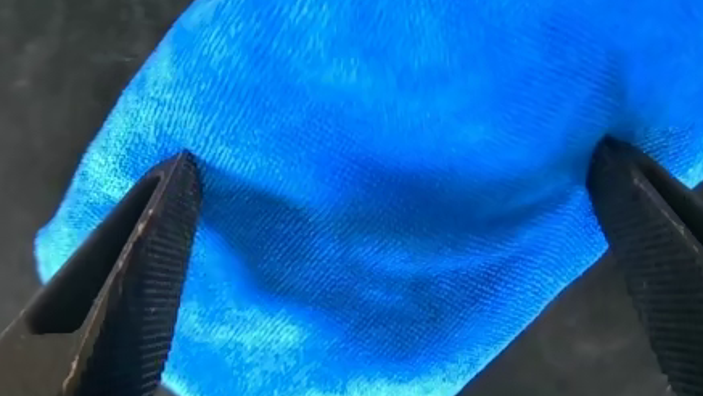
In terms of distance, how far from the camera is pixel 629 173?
0.344 feet

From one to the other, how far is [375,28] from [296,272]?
0.063 meters

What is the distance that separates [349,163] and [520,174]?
40 mm

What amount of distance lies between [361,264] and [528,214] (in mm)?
44

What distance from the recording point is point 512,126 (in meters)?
0.116

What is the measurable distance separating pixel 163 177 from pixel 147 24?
0.149 feet

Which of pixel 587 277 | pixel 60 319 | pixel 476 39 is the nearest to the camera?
pixel 60 319

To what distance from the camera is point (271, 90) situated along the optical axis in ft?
0.375

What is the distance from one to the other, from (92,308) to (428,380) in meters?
0.092

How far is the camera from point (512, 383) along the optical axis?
0.181 m

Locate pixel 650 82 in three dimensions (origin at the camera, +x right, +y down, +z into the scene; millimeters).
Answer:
(65, -25, 111)

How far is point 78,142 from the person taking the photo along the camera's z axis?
14.9cm

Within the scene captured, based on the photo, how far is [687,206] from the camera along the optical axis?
0.095 meters

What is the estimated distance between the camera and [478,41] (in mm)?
110

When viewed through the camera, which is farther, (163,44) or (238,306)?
(238,306)

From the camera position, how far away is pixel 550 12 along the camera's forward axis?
10.7 cm

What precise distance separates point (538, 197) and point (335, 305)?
5.8 cm

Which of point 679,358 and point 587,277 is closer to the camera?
point 679,358

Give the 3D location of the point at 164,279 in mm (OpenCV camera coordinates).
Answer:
(-37, 16, 103)

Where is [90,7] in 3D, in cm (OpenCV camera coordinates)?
(-6.5, -4.8, 12.8)

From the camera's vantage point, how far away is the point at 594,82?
112 millimetres

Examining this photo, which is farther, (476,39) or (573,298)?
(573,298)

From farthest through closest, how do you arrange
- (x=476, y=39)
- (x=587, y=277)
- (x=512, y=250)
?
(x=587, y=277) → (x=512, y=250) → (x=476, y=39)
